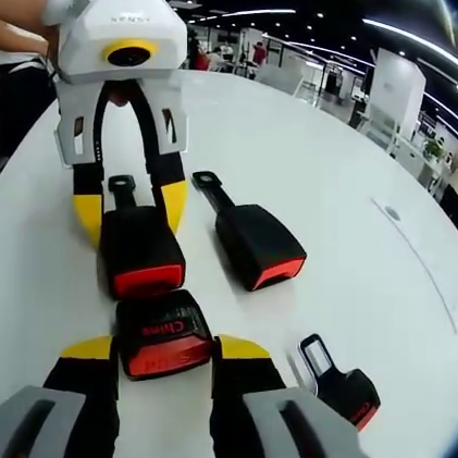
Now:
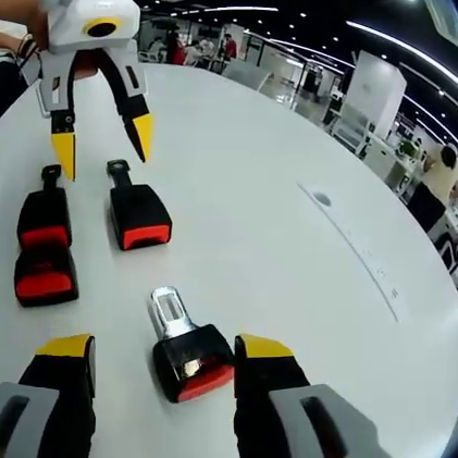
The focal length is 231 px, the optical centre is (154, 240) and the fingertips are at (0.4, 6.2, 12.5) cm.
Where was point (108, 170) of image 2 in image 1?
[195, 182]
